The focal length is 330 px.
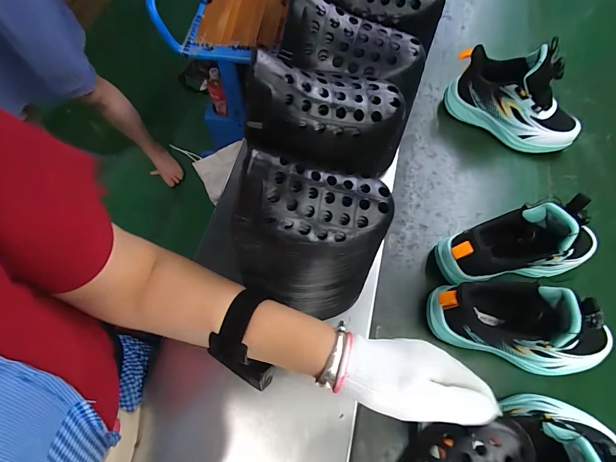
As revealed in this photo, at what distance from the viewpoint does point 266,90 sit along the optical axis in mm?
237

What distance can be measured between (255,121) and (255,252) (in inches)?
4.26

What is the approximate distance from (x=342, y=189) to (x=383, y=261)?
0.222 meters

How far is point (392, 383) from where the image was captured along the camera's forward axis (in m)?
0.238

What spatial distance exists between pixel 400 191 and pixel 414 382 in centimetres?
31.8

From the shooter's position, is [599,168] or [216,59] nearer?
[599,168]

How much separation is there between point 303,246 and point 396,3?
300 mm

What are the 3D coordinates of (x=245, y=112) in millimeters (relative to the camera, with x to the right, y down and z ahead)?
(-186, -351, 986)

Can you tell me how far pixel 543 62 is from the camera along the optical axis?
1.444 feet

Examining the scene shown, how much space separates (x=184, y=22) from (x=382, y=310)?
1.026 metres

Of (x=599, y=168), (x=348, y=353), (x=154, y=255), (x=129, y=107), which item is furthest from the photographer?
(x=129, y=107)

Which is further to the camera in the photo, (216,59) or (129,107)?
(129,107)

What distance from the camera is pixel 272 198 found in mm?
251

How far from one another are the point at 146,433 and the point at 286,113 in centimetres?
36.8

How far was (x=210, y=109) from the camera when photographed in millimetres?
1096

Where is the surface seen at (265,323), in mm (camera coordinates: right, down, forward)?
(-34, 76, 271)

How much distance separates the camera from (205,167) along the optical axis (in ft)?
3.348

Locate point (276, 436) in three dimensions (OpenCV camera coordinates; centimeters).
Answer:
(-3.6, 23.1, 37.5)

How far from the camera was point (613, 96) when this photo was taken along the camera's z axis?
58.2cm

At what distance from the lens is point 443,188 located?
0.507 m

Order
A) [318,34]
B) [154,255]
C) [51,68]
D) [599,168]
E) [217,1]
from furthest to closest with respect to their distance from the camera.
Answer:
[217,1]
[51,68]
[599,168]
[318,34]
[154,255]

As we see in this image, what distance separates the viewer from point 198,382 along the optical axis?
0.473 meters

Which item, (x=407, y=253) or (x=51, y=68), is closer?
(x=407, y=253)
